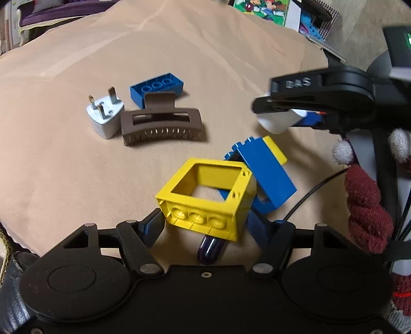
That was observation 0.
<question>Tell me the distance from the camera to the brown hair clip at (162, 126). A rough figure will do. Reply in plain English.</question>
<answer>The depth is 185 millimetres.</answer>
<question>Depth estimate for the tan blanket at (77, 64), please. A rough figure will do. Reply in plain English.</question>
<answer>Close to 255 millimetres.</answer>
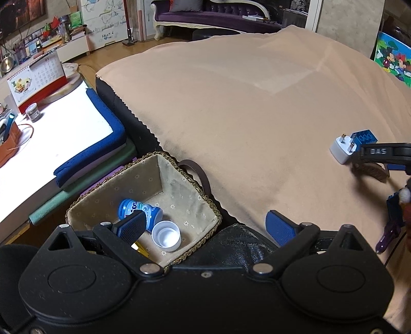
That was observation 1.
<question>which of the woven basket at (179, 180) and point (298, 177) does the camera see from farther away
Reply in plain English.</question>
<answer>I think the woven basket at (179, 180).</answer>
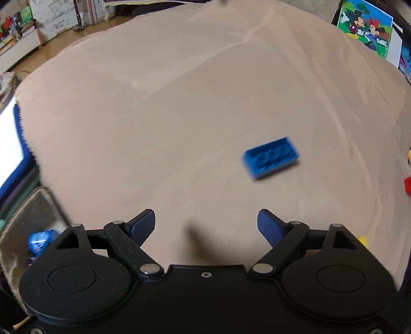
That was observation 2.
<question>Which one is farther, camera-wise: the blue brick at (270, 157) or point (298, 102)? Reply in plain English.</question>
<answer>Point (298, 102) sits farther back.</answer>
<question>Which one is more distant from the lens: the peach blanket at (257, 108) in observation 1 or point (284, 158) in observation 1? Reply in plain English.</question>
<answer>The peach blanket at (257, 108) in observation 1.</answer>
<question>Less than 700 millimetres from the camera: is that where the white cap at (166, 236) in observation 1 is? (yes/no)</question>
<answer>Yes.</answer>
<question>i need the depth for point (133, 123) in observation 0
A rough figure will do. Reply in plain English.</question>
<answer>Looks like 177 millimetres.</answer>
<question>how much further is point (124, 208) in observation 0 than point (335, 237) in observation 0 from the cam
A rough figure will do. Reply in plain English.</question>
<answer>About 87 millimetres.</answer>
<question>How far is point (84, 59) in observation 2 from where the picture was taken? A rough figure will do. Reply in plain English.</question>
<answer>About 383 millimetres.</answer>
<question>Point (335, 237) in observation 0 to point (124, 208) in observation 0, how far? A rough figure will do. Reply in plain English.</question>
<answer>165 millimetres</answer>
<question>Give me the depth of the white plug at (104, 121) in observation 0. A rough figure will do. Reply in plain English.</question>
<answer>I'd say 167 millimetres.</answer>
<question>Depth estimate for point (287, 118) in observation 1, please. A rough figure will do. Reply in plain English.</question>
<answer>I'd estimate 318 millimetres.</answer>
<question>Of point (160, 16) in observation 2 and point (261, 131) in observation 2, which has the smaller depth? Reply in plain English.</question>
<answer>Point (261, 131) in observation 2 is in front.</answer>
